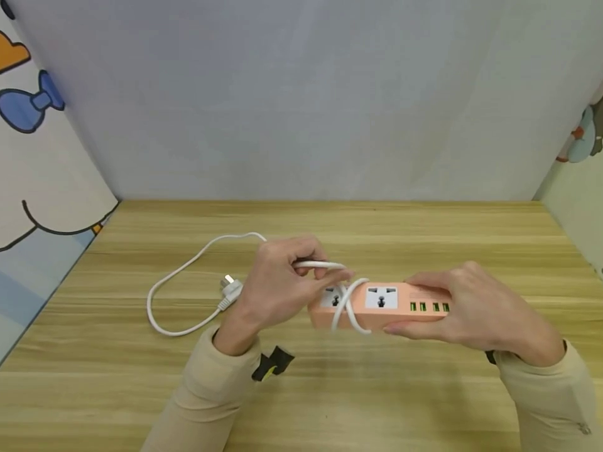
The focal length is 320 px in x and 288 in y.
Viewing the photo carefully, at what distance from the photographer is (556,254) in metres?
0.613

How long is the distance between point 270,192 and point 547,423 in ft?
2.095

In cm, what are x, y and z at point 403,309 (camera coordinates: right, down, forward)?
(10.4, 9.4, 32.2)

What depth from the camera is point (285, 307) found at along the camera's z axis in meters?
0.310

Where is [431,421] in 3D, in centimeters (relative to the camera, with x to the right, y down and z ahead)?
(17.1, 28.5, 41.3)

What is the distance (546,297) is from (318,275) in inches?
18.49

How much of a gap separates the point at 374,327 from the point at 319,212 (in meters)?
0.433

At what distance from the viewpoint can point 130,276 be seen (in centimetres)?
63.3

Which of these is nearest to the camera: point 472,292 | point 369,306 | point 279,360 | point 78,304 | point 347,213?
point 472,292

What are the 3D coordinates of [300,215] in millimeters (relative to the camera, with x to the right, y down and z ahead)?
(-3, -25, 735)

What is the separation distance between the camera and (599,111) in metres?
0.570

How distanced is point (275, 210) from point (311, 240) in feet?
1.450

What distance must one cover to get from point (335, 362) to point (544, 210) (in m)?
0.617

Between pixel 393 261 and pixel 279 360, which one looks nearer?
pixel 279 360

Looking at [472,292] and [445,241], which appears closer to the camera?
[472,292]

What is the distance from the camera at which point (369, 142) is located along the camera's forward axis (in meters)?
0.670

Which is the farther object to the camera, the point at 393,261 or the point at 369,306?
the point at 393,261

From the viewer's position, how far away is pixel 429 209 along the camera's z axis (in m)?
0.731

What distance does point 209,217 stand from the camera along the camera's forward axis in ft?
2.426

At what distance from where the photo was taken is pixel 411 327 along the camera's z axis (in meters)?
0.312

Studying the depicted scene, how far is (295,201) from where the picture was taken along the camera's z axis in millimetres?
777

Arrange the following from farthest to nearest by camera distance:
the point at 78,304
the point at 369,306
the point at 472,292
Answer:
the point at 78,304 → the point at 369,306 → the point at 472,292

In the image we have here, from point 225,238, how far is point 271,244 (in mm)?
328
